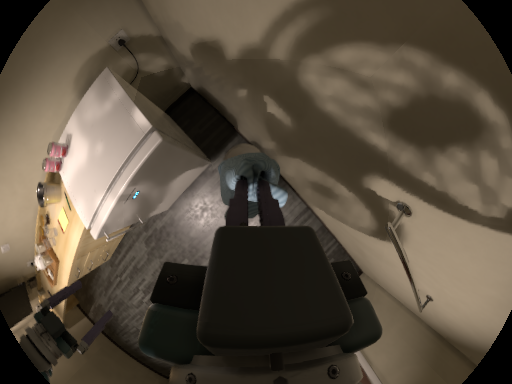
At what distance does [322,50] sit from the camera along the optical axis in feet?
0.587

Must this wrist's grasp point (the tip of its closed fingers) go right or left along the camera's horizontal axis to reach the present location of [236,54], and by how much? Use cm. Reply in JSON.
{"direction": "left", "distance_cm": 5.0}

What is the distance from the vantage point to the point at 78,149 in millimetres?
431

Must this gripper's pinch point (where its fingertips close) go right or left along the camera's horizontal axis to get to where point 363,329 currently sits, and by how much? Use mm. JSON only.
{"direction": "right", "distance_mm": 38}

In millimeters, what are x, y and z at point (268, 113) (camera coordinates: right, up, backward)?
(44, 277, -554)

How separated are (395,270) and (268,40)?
3.263ft

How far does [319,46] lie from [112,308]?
3.026 m

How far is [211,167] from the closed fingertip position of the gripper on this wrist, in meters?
1.206

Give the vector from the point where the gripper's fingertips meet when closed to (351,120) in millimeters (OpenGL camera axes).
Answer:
(182, 129, -94)

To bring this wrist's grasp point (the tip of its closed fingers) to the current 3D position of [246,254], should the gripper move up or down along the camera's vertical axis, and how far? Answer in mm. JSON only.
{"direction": "down", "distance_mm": 20}

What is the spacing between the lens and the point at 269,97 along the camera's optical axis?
0.448m

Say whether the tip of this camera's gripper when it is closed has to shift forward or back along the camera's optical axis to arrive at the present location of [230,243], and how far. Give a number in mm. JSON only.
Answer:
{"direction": "back", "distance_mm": 126}

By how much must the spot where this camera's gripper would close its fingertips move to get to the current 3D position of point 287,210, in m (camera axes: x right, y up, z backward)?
(0.261, -0.156, -1.198)

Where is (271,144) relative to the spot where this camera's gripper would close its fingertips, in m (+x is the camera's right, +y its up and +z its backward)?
(0.083, 0.240, -0.679)

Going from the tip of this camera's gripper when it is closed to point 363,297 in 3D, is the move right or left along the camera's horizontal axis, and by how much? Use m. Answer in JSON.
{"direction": "right", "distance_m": 0.044}

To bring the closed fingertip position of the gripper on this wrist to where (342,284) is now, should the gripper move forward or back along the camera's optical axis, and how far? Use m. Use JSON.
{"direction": "back", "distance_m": 0.116}

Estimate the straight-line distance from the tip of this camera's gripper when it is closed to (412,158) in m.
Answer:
0.262

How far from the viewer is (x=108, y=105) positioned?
1.409 ft

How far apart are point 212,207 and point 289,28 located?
1281 millimetres

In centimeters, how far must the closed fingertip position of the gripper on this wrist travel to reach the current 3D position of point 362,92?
22.1
